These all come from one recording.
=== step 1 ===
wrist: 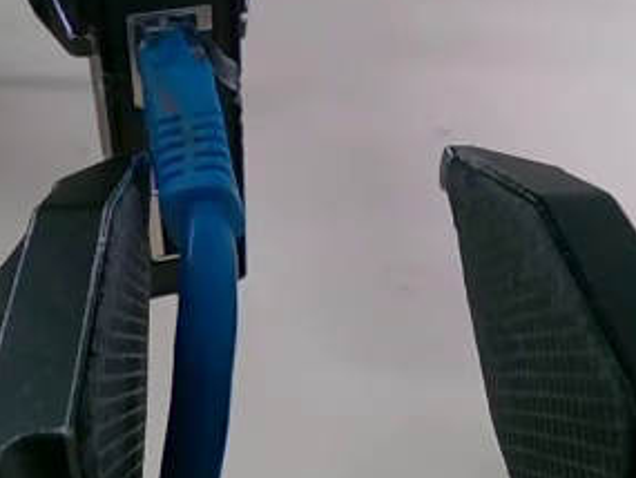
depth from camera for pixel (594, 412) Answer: approximately 70 millimeters
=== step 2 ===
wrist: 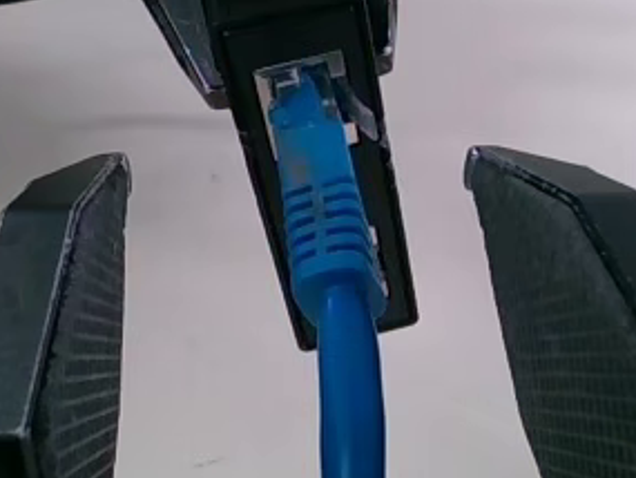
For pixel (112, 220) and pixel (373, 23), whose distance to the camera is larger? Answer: pixel (373, 23)
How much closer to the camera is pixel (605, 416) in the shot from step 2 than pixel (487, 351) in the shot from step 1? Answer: 20 millimeters
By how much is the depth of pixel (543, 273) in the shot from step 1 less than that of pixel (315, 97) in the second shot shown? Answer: 37 millimeters
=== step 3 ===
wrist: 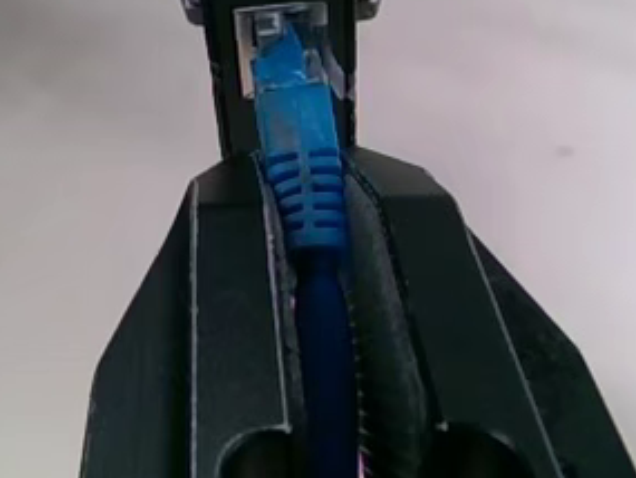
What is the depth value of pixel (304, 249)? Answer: approximately 86 millimeters
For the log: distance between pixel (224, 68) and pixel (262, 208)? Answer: approximately 42 millimeters
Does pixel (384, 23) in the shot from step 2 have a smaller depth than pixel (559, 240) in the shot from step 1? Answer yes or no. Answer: no
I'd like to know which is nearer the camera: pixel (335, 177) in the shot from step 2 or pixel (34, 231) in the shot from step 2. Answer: pixel (34, 231) in the shot from step 2
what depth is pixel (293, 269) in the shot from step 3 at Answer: approximately 84 millimeters
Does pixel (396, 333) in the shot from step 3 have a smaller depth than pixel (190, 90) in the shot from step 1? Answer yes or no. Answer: yes
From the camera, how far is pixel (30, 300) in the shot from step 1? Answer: approximately 69 millimeters
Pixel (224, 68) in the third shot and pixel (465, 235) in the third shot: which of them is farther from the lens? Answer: pixel (224, 68) in the third shot
